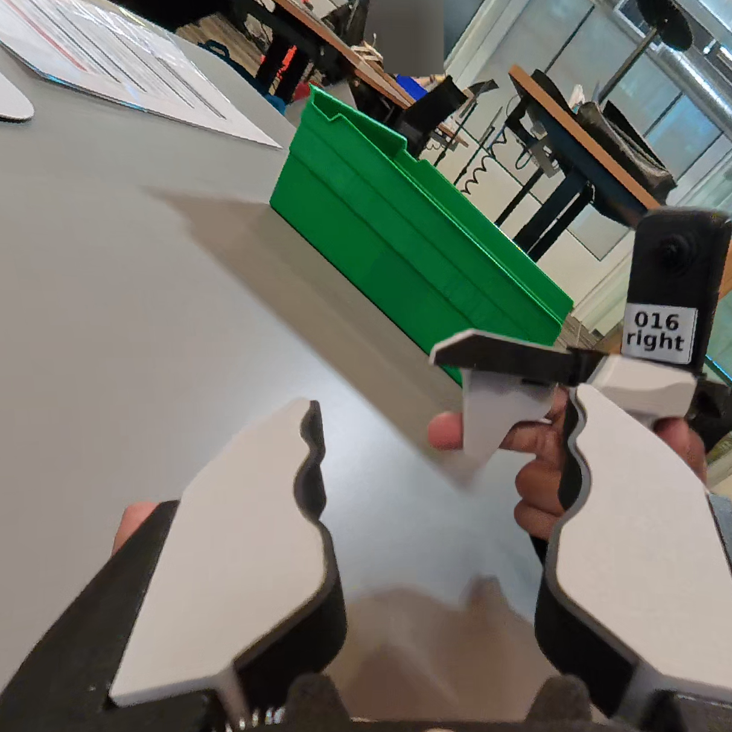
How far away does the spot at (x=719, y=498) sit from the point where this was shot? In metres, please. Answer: 0.075 metres
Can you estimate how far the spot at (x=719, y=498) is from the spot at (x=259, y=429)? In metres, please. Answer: 0.094 metres
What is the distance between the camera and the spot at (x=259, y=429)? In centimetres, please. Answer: 11.3 centimetres
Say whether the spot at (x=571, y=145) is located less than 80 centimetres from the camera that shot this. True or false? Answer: false
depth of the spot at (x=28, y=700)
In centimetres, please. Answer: 6.2 centimetres
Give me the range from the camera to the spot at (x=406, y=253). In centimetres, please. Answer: 42.6 centimetres
